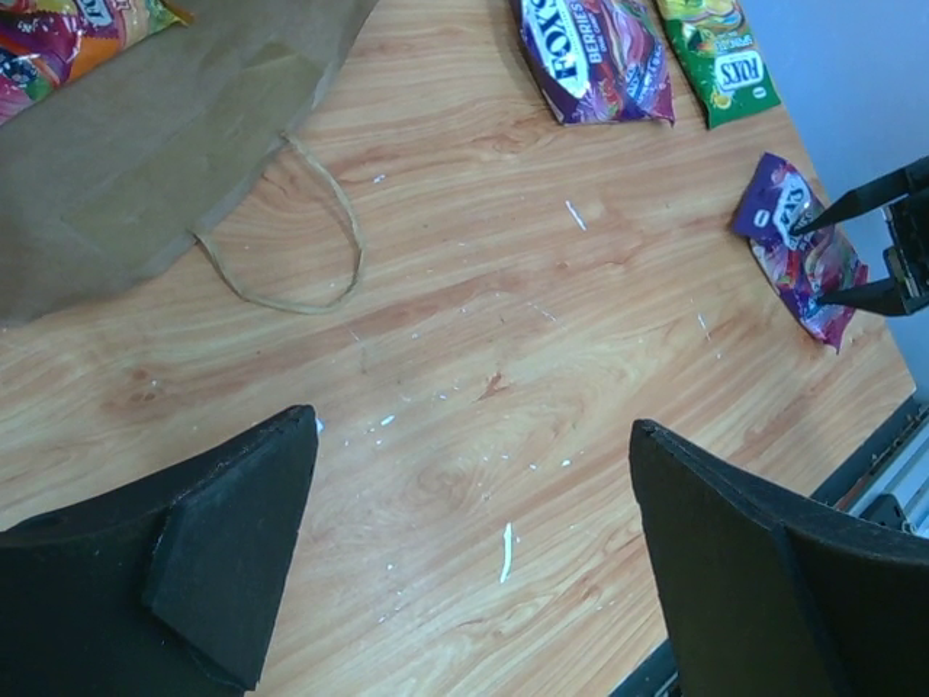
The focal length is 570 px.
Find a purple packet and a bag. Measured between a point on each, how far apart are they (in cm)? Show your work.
Purple packet: pixel (595, 51), depth ≈ 44.5 cm
Bag: pixel (134, 160), depth ≈ 28.6 cm
Gap in the image plane ≈ 30.4 cm
Depth gap = 44.5 - 28.6 = 15.9 cm
Total distance = sqrt(gap in the image plane^2 + depth gap^2) = sqrt(30.4^2 + 15.9^2) = 34.3 cm
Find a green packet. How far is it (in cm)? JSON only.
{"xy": [711, 35], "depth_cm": 54.3}
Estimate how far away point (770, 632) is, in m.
0.077
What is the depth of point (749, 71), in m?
0.573
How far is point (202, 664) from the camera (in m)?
0.090
